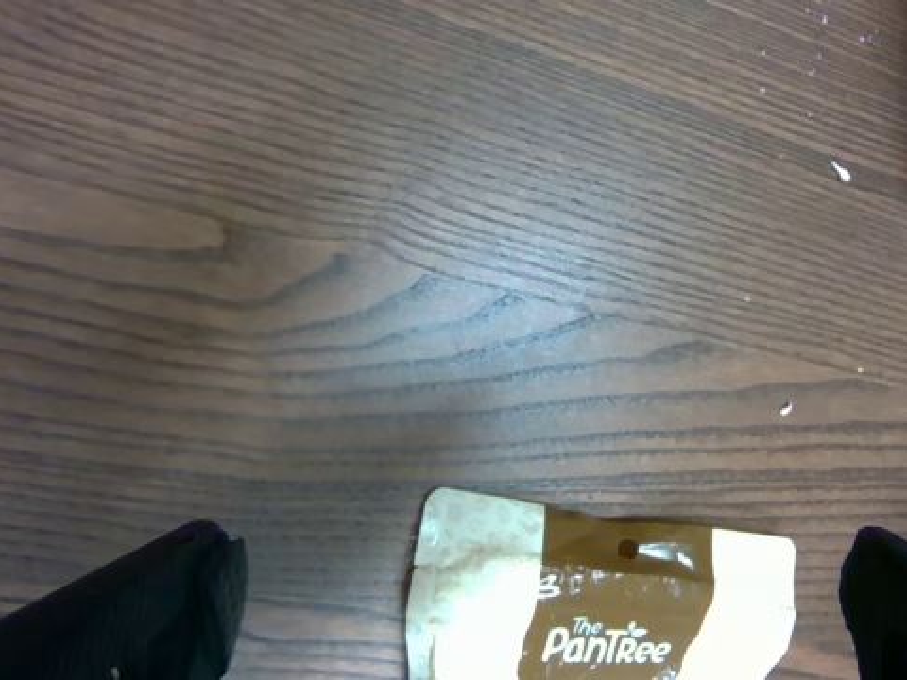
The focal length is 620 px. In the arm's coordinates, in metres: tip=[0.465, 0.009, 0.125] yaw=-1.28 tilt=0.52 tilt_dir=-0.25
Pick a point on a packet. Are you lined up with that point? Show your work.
Packet: at (556, 594)
Spot straight below the gripper: (423, 431)
Gap right in the picture: about 0.045 m
Gap up in the picture: about -0.056 m
Picture right, in the arm's axes = (cos(yaw), sin(yaw)) = (cos(-1.28), sin(-1.28)) = (0.287, -0.958)
Picture up, in the arm's axes = (-sin(yaw), cos(yaw)) = (0.958, 0.287)
Move = gap right * picture right + gap up * picture up = 0.045 * (0.287, -0.958) + (-0.056) * (0.958, 0.287) = (-0.041, -0.059) m
New position = tip + move = (0.465, 0.009) + (-0.041, -0.059) = (0.424, -0.050) m
Length of the move = sqrt((-0.041)^2 + (-0.059)^2) = 0.072 m
Lined up (within 0.02 m)? 0.072 >= 0.02, so no
